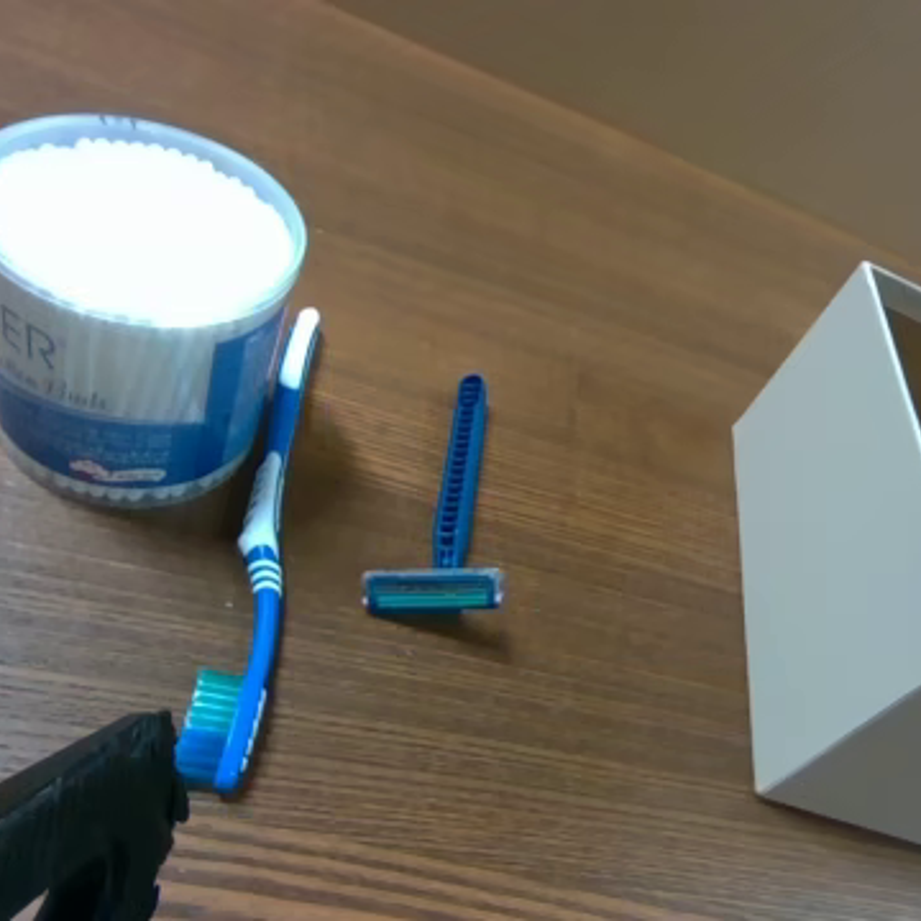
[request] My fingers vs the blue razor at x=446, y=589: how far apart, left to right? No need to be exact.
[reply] Approximately 0.04 m left.
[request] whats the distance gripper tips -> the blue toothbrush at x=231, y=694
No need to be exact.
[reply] Approximately 0.16 m.
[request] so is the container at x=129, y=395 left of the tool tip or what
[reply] Yep.
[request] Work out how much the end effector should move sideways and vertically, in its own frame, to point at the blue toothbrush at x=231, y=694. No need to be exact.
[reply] It's 0.09 m left and 0.08 m down.
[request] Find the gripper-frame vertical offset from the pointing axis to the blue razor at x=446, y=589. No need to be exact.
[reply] You'd move 0.08 m down.
